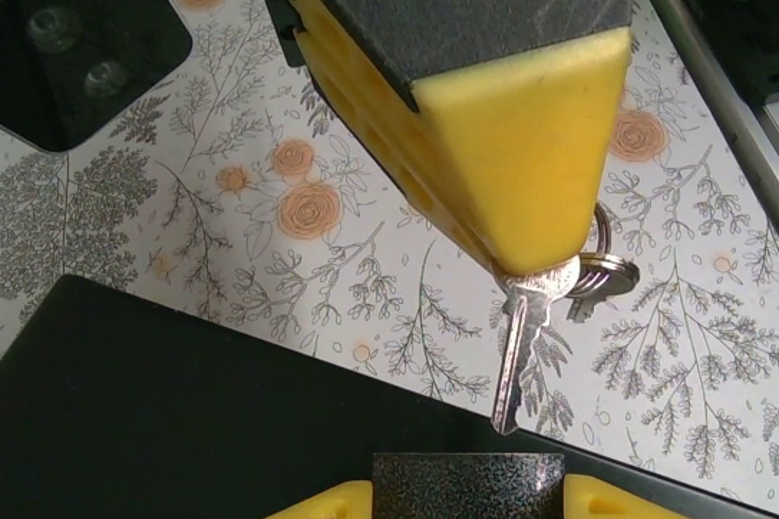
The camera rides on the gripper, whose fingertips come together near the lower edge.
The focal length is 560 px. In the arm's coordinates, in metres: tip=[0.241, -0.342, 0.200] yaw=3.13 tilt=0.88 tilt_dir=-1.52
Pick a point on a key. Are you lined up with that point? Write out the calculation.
Key: at (531, 296)
Spot straight below the gripper: (466, 509)
Offset right in the image ≈ 0.013 m
Offset up in the image ≈ 0.036 m
Image right, in the arm's axes = (cos(yaw), sin(yaw)) = (cos(3.13), sin(3.13)) = (-1.000, 0.012)
Image up, in the arm's axes = (-sin(yaw), cos(yaw)) = (-0.012, -1.000)
Move = offset right × image right + offset up × image up = 0.013 × (-1.000, 0.012) + 0.036 × (-0.012, -1.000) = (-0.013, -0.036) m
New position = tip + move = (0.241, -0.342) + (-0.013, -0.036) = (0.228, -0.378) m
Distance to move = √((-0.013)² + (-0.036)²) = 0.038 m
Lined up (within 0.02 m)? 0.038 ≥ 0.02, so no
